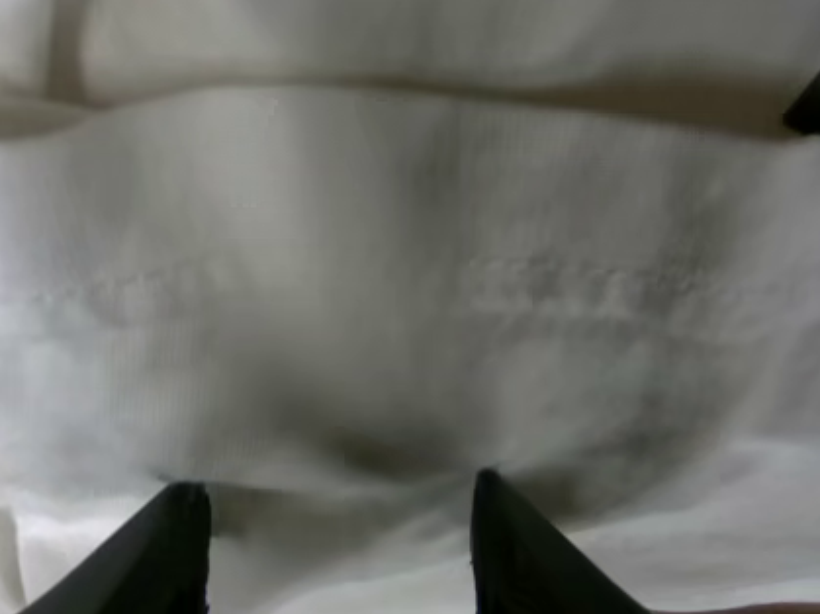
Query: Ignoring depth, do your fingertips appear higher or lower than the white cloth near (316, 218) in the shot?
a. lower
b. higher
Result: a. lower
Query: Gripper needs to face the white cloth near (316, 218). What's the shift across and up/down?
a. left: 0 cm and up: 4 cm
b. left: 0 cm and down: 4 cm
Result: a. left: 0 cm and up: 4 cm
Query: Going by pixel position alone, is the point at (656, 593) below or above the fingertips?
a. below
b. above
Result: a. below
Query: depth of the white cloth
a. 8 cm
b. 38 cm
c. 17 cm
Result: a. 8 cm
